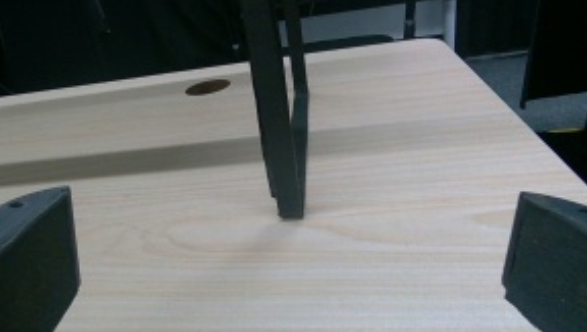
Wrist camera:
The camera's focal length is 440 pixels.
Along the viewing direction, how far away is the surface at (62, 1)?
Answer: It's roughly 149.9 cm from the lens.
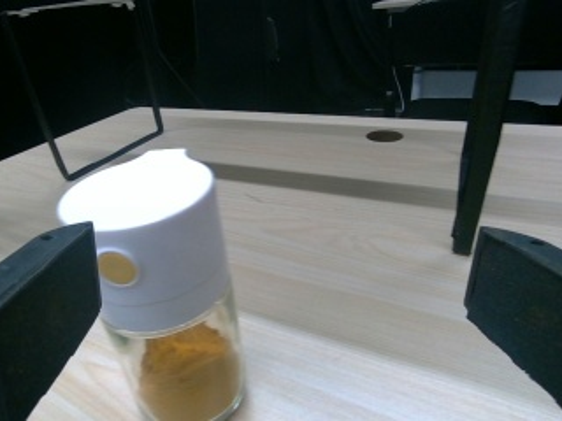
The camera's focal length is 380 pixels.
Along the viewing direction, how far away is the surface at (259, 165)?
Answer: It's roughly 60.2 cm from the lens.
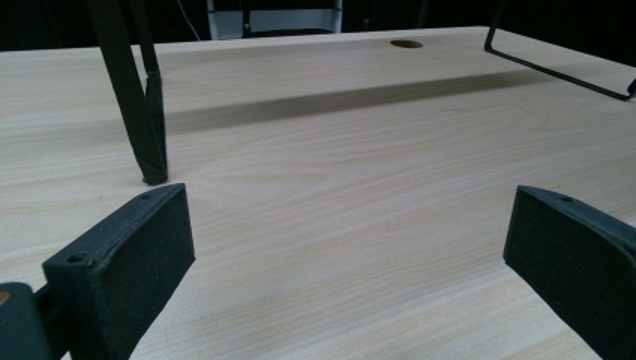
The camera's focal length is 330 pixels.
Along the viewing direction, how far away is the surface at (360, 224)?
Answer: It's roughly 18.4 cm from the lens.
